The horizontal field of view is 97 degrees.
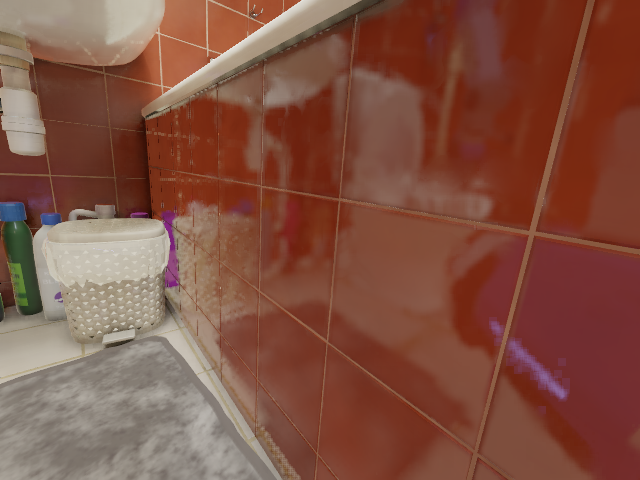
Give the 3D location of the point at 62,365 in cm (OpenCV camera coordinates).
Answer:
(-53.9, 26.3, 58.9)

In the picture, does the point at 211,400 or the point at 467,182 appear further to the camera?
the point at 211,400

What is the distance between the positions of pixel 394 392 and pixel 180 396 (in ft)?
1.568

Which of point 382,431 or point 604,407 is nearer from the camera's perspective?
point 604,407

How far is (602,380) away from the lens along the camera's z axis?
0.450ft

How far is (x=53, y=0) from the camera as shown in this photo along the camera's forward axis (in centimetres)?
47.3

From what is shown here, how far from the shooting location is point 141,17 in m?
0.583

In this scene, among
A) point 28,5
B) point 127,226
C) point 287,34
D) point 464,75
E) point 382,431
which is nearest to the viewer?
point 464,75

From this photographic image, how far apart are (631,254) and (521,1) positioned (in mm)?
137

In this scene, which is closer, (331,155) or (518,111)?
(518,111)

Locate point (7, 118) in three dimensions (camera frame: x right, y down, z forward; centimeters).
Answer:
(-60.5, -23.5, 54.5)

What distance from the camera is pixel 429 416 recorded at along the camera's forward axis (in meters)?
0.214

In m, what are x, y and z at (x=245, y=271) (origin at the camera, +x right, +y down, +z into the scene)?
(-0.117, 0.049, 0.441)

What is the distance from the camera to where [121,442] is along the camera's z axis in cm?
44.4

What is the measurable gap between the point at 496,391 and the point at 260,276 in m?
0.303

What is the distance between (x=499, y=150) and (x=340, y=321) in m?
0.196

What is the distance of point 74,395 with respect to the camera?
524mm

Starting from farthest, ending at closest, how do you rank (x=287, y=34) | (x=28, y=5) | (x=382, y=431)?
1. (x=28, y=5)
2. (x=287, y=34)
3. (x=382, y=431)

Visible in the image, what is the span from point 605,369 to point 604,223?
0.071m

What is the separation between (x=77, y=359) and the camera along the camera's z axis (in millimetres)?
609

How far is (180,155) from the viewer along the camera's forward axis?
65.2 centimetres

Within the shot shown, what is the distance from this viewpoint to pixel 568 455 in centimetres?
15.0

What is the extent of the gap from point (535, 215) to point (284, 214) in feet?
0.809
